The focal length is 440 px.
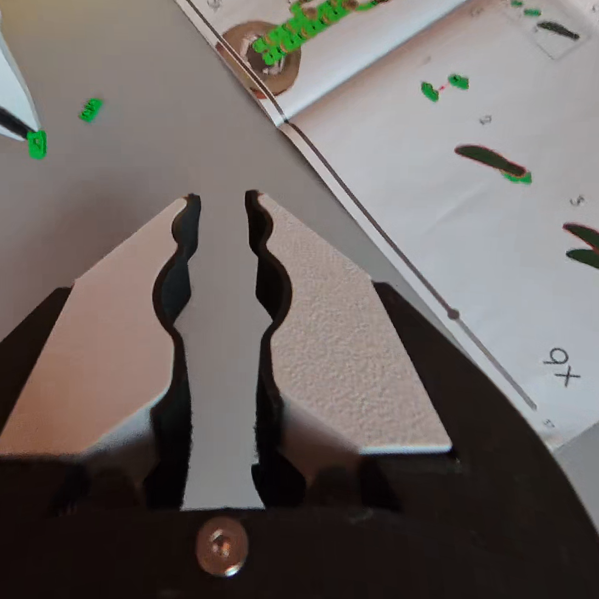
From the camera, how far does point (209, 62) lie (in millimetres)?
264

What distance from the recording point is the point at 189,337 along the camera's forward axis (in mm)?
223

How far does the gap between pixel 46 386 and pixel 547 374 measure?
0.191 metres

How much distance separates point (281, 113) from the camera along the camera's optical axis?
0.243m

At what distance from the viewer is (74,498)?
2.46 inches

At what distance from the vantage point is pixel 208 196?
24.0cm

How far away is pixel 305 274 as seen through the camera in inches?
3.92

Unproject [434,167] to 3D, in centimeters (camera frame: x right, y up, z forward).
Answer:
(6.5, 6.8, 22.7)

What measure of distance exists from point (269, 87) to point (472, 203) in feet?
0.417

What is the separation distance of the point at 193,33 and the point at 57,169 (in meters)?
0.130

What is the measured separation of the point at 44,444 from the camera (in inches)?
2.49

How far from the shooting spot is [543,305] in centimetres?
20.8

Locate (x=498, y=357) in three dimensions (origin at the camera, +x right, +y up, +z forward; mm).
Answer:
(80, -21, 205)

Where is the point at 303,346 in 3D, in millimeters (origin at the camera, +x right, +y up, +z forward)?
(0, -8, 84)

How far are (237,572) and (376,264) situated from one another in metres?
0.179

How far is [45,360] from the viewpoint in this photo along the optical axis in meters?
0.074
